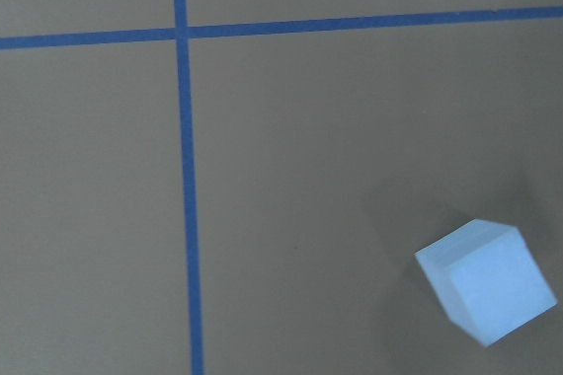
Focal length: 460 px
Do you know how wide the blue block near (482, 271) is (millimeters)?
80 millimeters.
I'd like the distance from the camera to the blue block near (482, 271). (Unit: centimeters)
32.3 centimeters.
